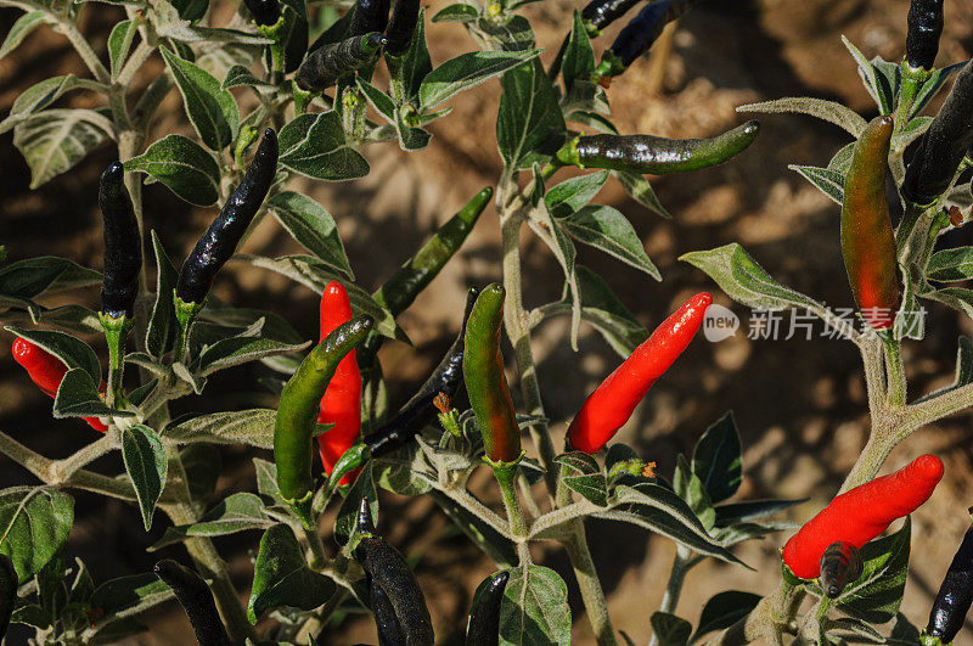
the camera and the green chili pepper located at 871,228 less than 30 inches apart? (yes/no) Yes
how far away is the green leaf located at 321,279 from the camera in this shot
Tell me briefly. I'd say 16.2 inches.
Please determine how far apart the green unripe pepper located at 308,410 and the ripening red pepper located at 339,386 are. Tell me briefly. Best guess: 1.7 inches.
the depth at the green unripe pepper located at 308,410? Tell me briefly. About 13.5 inches.
Find the depth of the curved black pepper pod located at 229,224. Tell me briefly. I'd say 13.6 inches.
what is the distance from camera to the point at 161,202 minus the distance to the black chili pepper located at 657,150
Tell me briefly. 6.2 inches more distance.
Checking: how far is the ripening red pepper located at 339,386 from my camera right now? Tell me briefly. It's roughly 15.2 inches from the lens.
Give the depth of the point at 3,543 relative to the camera. Tell me briefly. I'd estimate 13.6 inches.
